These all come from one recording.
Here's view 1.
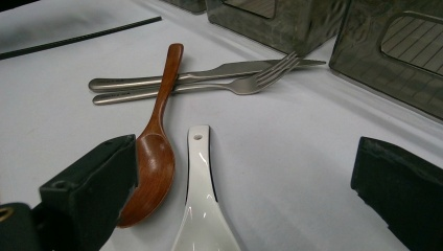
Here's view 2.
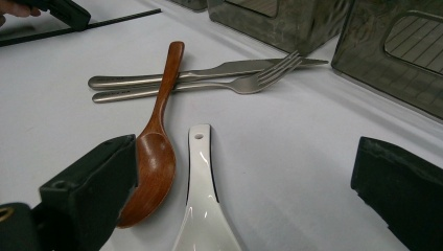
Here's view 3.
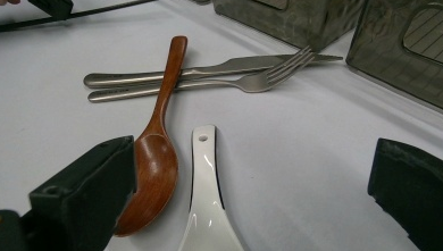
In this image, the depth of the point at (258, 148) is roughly 0.164 metres.
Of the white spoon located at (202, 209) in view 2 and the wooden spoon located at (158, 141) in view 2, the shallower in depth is the white spoon.
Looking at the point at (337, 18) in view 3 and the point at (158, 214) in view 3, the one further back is the point at (337, 18) in view 3.
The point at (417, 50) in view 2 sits 0.211 metres from the camera.
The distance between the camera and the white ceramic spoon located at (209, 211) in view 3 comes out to 0.129 metres.
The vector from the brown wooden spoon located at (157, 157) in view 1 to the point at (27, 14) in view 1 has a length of 0.447 metres.
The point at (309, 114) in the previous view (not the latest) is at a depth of 0.176 metres.
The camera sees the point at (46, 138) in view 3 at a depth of 0.193 metres.
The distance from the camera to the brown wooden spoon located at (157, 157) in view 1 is 0.149 metres.
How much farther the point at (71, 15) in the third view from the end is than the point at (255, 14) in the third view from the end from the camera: 0.142 metres.
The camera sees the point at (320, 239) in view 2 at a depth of 0.119 metres.
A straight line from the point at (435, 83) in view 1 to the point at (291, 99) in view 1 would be 0.094 metres long.
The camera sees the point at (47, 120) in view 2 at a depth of 0.203 metres.
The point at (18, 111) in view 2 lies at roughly 0.216 metres from the camera.
